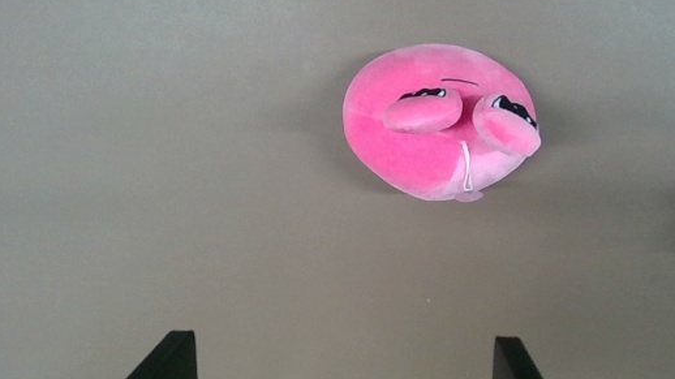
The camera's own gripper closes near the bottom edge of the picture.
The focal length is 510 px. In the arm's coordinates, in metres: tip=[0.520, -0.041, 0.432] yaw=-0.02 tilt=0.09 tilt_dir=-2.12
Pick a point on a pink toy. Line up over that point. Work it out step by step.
Pink toy: at (441, 120)
Where the gripper would land: (385, 169)
Gap right in the picture ≈ 0.049 m
Gap up in the picture ≈ 0.066 m
Picture right, in the arm's axes = (cos(yaw), sin(yaw)) = (cos(-0.02), sin(-0.02)) = (1.000, -0.020)
Picture up, in the arm's axes = (-sin(yaw), cos(yaw)) = (0.020, 1.000)
Move = gap right * picture right + gap up * picture up = 0.049 * (1.000, -0.020) + 0.066 * (0.020, 1.000) = (0.050, 0.065) m
Target = tip + move = (0.520, -0.041) + (0.050, 0.065) = (0.570, 0.024) m
Distance to move = sqrt(0.050^2 + 0.065^2) = 0.082 m
Lined up already (within 0.02 m)? 0.082 >= 0.02, so no
